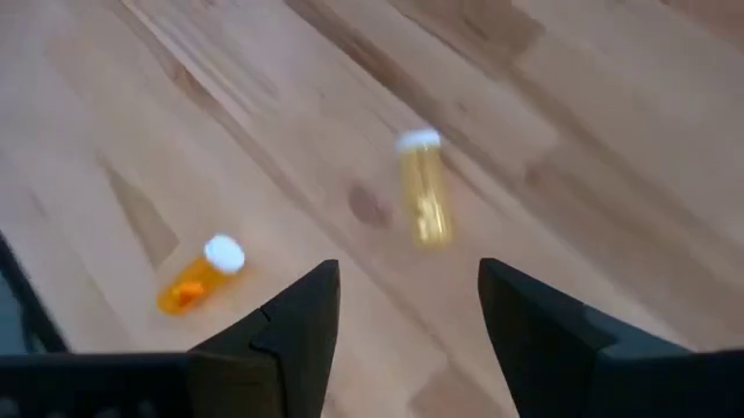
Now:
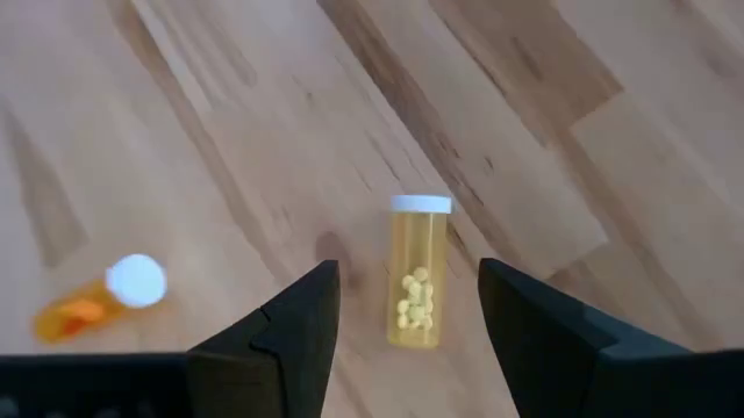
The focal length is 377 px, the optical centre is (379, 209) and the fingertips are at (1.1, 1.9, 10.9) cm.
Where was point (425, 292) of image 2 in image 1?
[435, 208]
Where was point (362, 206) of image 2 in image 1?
[375, 161]
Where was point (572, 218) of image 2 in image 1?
[531, 128]
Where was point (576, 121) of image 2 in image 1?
[516, 57]
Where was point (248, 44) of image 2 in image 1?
[266, 67]
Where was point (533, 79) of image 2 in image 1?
[481, 40]
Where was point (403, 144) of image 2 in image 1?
[397, 109]
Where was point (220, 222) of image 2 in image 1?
[273, 198]
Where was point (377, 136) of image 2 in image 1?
[376, 108]
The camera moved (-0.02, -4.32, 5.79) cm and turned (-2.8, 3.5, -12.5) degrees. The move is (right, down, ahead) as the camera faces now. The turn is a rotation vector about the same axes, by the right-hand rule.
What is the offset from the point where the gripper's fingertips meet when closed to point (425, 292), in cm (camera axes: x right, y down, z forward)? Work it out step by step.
Match in image 1: (435, 208)
Lens distortion: small
With the camera's turn undone = (435, 208) rotated by (2.8, -3.5, 12.5) degrees = (413, 199)
Shift in y = 199 - 292 = -93 px
Pixels from centre = 199 - 209 = -10 px
Depth = (focal length * move down - pixels from centre * move ahead) / shift = (377 * (-4.32) - (-10) * 5.79) / (-93) = (-1628.64 - (-57.9)) / (-93) = -1570.74 / (-93) = 16.9 cm
Right of the camera = (x - centre x) * depth / focal length = (425 - 379) * 16.9 / 377 = 2.1 cm
Down from the camera = (y - centre y) * depth / focal length = (292 - 209) * 16.9 / 377 = 3.7 cm
From the fingertips = (right, down, depth) - fingertips = (2.1, 3.7, 16.9) - (1.1, 1.9, 10.9) = (1.0, 1.8, 6.0) cm
Between the fingers? no
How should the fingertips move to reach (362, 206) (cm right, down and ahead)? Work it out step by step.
Match in image 1: (375, 161)
Lens distortion: small
With the camera's turn undone = (375, 161) rotated by (2.8, -3.5, 12.5) degrees = (365, 140)
Shift in y = 140 - 206 = -66 px
Pixels from centre = 140 - 209 = -69 px
Depth = (focal length * move down - pixels from centre * move ahead) / shift = (377 * (-4.32) - (-69) * 5.79) / (-66) = (-1628.64 - (-399.51)) / (-66) = -1229.13 / (-66) = 18.6 cm
Right of the camera = (x - centre x) * depth / focal length = (362 - 379) * 18.6 / 377 = -0.8 cm
Down from the camera = (y - centre y) * depth / focal length = (206 - 209) * 18.6 / 377 = -0.1 cm
From the fingertips = (right, down, depth) - fingertips = (-0.8, -0.1, 18.6) - (1.1, 1.9, 10.9) = (-1.9, -2.0, 7.7) cm
Between the fingers? no
